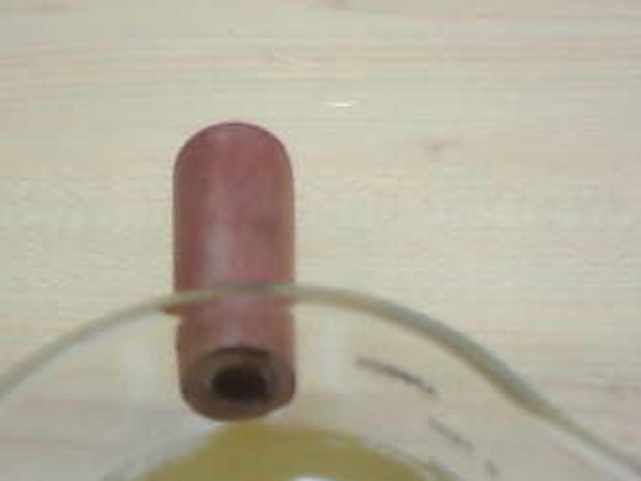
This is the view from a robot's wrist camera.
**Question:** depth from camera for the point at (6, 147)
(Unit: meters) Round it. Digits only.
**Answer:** 0.22

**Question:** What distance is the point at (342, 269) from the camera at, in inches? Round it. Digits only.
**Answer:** 7

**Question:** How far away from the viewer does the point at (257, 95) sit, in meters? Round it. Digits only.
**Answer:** 0.23

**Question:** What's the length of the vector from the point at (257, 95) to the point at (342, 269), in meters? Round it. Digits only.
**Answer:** 0.07

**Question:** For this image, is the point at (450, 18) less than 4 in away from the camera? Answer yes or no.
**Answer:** No.

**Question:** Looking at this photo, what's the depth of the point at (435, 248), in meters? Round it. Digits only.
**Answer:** 0.18

